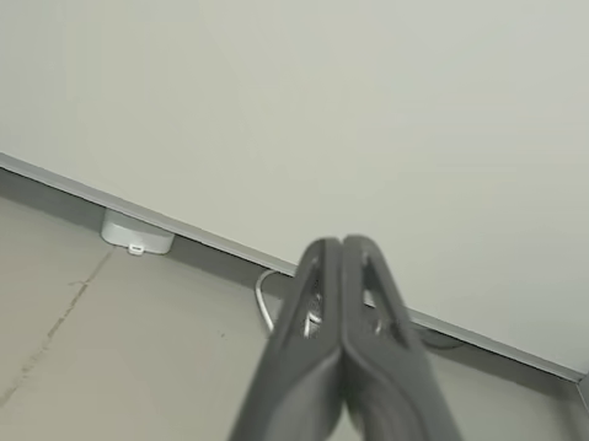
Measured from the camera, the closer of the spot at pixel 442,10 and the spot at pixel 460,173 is the spot at pixel 442,10.
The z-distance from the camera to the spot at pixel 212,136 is seventy-three centimetres.
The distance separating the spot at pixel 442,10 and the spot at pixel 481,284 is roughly thirty-eight centimetres.
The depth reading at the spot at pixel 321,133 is seventy-one centimetres.
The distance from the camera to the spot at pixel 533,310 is eighty-three centimetres.
